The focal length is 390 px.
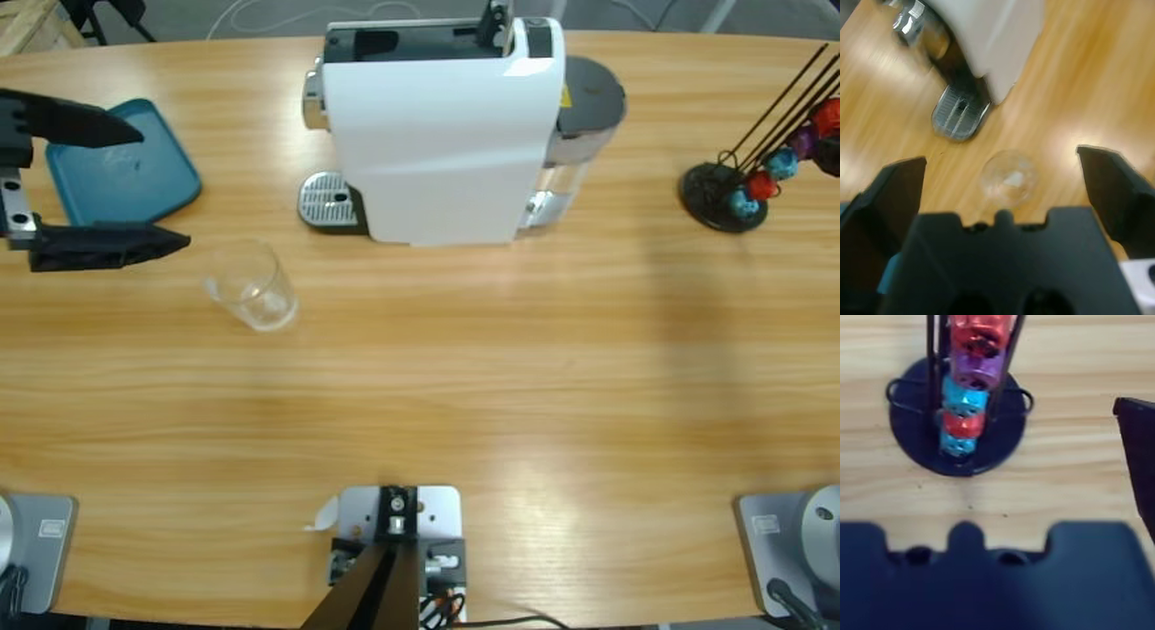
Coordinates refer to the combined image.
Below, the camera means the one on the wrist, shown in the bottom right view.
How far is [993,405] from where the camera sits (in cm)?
25.8

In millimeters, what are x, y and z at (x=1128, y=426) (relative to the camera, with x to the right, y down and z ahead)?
(37, -13, 114)

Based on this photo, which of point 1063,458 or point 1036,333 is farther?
point 1036,333

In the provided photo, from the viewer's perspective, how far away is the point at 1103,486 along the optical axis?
1.040 ft

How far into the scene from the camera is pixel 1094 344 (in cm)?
35.3

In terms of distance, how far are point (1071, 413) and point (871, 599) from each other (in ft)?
0.979

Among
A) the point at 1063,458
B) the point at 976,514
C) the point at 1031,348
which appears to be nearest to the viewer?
the point at 976,514

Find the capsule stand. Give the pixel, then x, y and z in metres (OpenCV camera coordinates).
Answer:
(962,381), at (-0.017, -0.045, 0.185)

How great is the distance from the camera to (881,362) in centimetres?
31.3

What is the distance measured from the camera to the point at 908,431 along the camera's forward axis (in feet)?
0.965

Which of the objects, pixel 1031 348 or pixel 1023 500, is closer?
pixel 1023 500

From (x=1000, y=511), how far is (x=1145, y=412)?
0.658 ft

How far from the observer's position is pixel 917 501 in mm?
288

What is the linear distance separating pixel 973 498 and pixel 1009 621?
0.814 feet

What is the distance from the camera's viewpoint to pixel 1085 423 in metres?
0.330

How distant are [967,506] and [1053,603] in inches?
9.62

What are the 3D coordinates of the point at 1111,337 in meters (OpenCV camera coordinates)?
(0.105, -0.124, 0.357)

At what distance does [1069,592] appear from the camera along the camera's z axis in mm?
52
